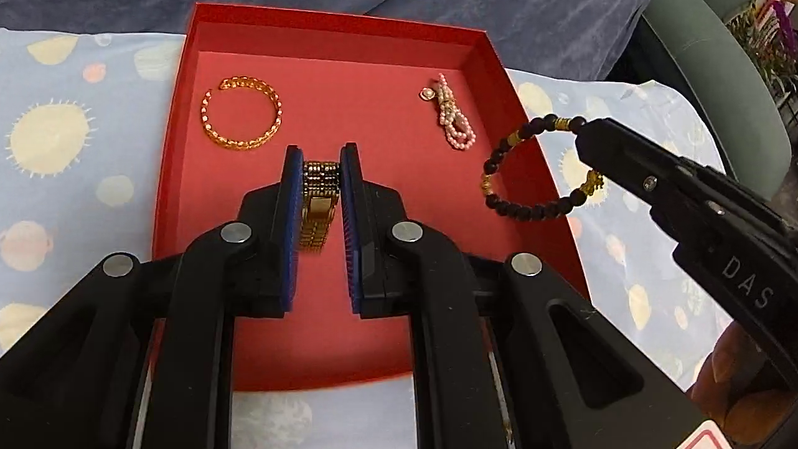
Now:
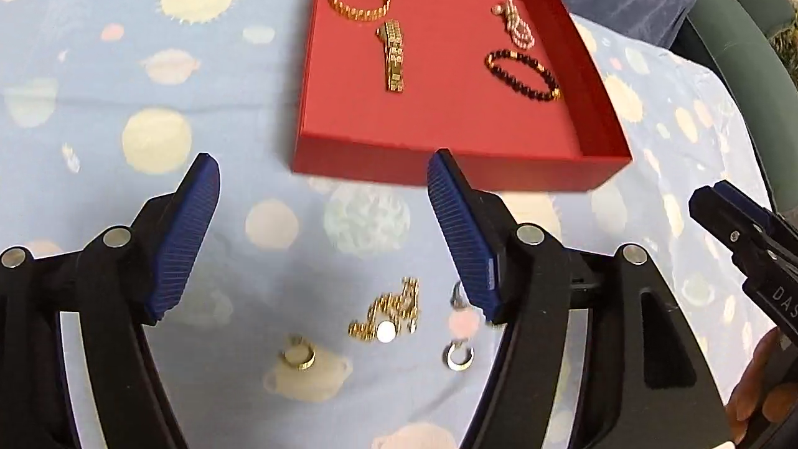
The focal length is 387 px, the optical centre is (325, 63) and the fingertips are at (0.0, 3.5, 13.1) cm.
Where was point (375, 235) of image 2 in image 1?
[273, 433]
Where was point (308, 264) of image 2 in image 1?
out of view
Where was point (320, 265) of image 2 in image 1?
out of view
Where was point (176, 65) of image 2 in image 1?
[29, 244]
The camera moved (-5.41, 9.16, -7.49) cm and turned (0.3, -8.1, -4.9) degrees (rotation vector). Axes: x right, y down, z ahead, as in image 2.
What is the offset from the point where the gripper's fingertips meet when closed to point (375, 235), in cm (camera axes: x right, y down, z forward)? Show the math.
In image 1: (273, 433)
Lens distortion: too large to triangulate
Depth ≈ 20.8 cm
Right of the camera ≈ 2.9 cm
Down from the camera ≈ 10.0 cm
From the fingertips = (right, down, depth) - fingertips = (2.9, 10.0, 20.8) - (0.0, 3.5, 13.1) = (2.9, 6.5, 7.7) cm
Between the fingers? no
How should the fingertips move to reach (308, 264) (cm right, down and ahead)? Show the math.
In image 1: out of view, so can't triangulate
Depth ≈ 19.0 cm
Right of the camera ≈ -0.9 cm
Down from the camera ≈ 10.9 cm
From the fingertips = (right, down, depth) - fingertips = (-0.9, 10.9, 19.0) - (0.0, 3.5, 13.1) = (-0.9, 7.4, 5.9) cm
Between the fingers? no
